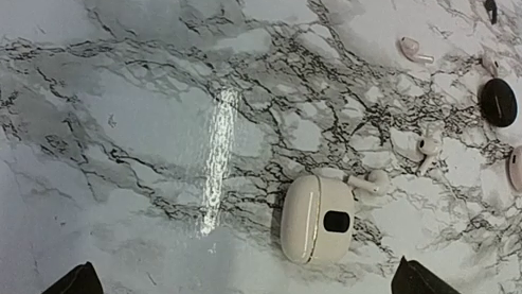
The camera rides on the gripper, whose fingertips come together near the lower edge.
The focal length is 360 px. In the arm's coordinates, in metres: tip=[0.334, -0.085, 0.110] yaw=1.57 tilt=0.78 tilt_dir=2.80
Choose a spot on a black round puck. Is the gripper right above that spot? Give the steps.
Black round puck: pixel (498, 102)
Where the gripper would land: (190, 249)
Error right in the image: about 0.280 m
Error up in the image: about 0.101 m
Image right, in the arm's axes = (cos(yaw), sin(yaw)) = (cos(1.57), sin(1.57)) = (0.001, 1.000)
Image up, in the arm's axes = (-sin(yaw), cos(yaw)) = (-1.000, 0.001)
Move = error right * image right + error up * image up = 0.280 * (0.001, 1.000) + 0.101 * (-1.000, 0.001) = (-0.101, 0.280) m
New position = tip + move = (0.334, -0.085) + (-0.101, 0.280) = (0.233, 0.195) m
Distance to move = sqrt((-0.101)^2 + 0.280^2) = 0.298 m
Lined up (within 0.02 m)? 0.298 >= 0.02, so no
